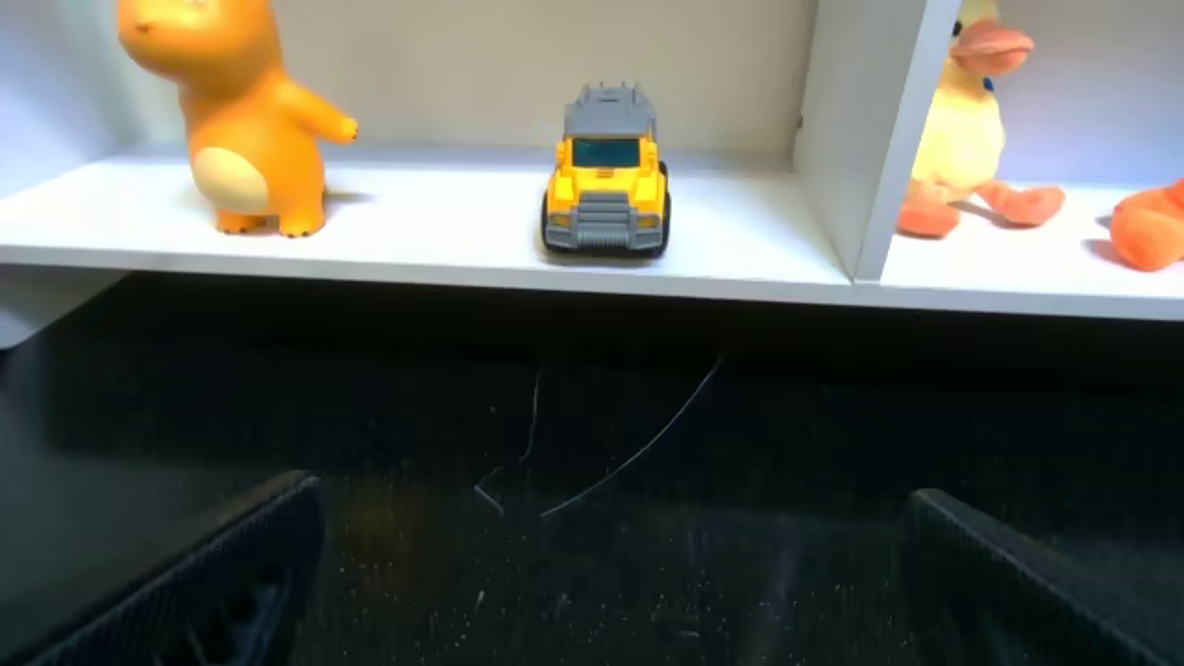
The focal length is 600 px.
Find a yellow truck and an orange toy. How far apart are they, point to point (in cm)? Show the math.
Yellow truck: pixel (605, 202), depth ≈ 27.5 cm
Orange toy: pixel (1149, 215), depth ≈ 27.7 cm
Offset in the image plane ≈ 25.3 cm
Depth offset = 27.7 − 27.5 = 0.2 cm
Distance = √(offset in the image plane² + depth offset²) = √(25.3² + 0.2²) = 25.3 cm
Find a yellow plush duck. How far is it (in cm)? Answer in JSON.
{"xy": [964, 137], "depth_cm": 31.7}
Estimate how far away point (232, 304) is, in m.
0.452
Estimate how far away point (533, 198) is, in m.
0.377
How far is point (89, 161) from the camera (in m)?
0.454
